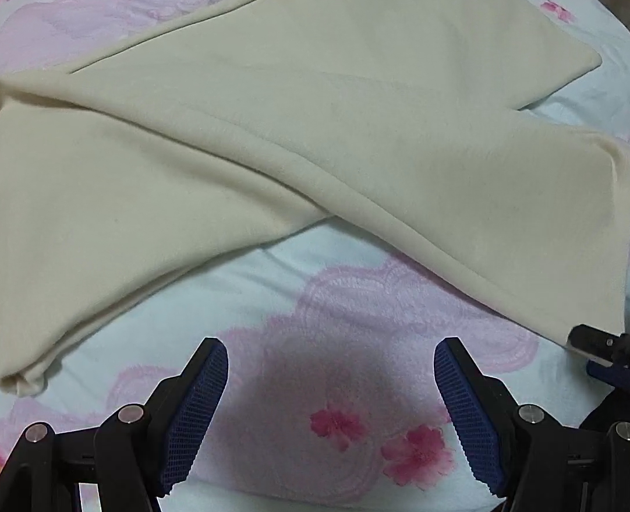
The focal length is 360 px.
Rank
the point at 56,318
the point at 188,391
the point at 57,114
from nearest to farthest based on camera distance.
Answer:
the point at 188,391
the point at 56,318
the point at 57,114

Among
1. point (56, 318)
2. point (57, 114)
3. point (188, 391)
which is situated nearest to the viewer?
point (188, 391)

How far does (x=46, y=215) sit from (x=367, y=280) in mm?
232

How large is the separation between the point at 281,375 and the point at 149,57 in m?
0.260

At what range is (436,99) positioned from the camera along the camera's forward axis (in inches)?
9.61

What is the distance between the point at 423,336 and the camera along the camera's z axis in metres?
0.216

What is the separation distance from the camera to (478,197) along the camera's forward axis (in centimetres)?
23.5

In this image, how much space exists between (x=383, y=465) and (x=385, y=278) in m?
0.120

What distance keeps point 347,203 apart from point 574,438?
0.179 m

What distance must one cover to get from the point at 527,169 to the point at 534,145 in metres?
0.029

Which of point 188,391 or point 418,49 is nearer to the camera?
point 188,391

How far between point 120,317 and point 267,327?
9.9 centimetres

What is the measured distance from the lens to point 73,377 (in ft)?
0.646

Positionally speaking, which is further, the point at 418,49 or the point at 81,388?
the point at 418,49

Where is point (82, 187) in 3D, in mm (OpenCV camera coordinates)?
(-164, -47, 209)

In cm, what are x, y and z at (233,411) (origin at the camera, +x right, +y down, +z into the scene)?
(-5.1, 9.6, 20.2)

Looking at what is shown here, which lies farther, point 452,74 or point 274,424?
point 452,74

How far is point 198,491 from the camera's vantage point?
18.1 centimetres

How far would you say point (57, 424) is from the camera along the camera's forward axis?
0.192 meters

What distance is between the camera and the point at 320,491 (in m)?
0.184

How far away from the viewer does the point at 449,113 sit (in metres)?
0.244

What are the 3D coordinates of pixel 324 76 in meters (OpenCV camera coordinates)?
(0.006, -0.132, 0.239)

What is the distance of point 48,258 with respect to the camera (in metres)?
0.198
